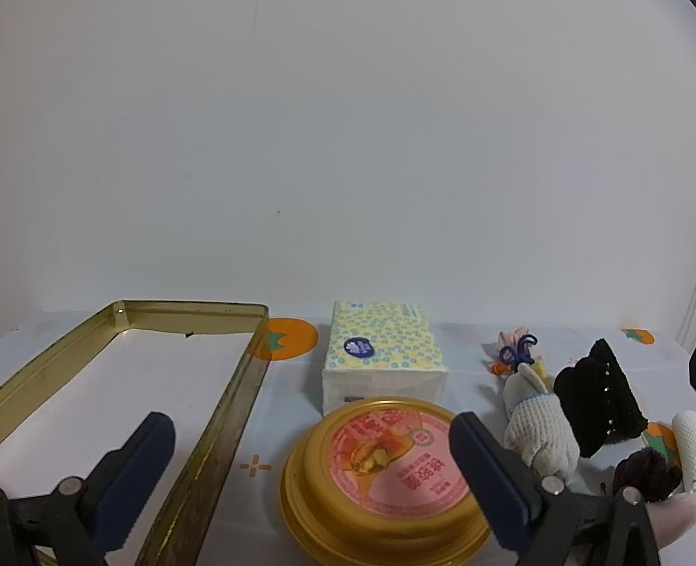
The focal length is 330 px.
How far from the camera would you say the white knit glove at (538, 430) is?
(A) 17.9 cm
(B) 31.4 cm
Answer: (A) 17.9 cm
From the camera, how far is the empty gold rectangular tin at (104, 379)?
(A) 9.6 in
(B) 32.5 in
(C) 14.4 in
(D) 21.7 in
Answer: (A) 9.6 in
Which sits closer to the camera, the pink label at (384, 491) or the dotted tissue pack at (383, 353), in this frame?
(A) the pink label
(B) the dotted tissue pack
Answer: (A) the pink label
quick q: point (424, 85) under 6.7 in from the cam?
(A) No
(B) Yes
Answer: (A) No
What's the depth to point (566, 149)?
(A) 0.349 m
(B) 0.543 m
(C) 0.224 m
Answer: (A) 0.349 m
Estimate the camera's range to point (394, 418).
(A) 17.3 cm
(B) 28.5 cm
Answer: (A) 17.3 cm
